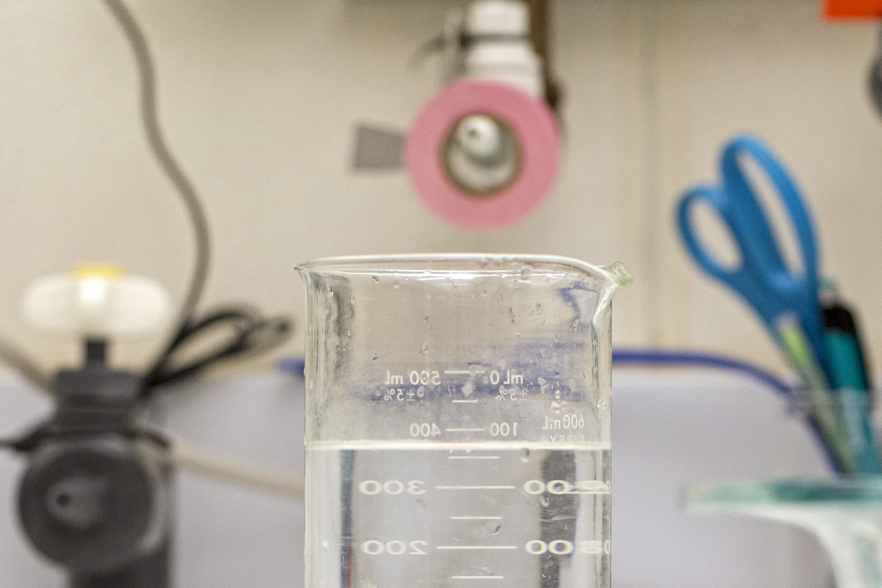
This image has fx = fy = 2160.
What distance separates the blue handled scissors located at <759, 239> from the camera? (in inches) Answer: 36.9 in
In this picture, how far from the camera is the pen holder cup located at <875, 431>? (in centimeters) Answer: 90.7 cm
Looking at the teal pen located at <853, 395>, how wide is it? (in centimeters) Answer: 1.3 cm
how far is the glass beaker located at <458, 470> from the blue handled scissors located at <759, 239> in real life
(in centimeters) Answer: 30.6 cm
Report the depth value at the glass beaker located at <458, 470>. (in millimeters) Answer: 658 mm
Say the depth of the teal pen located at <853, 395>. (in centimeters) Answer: 90.4 cm
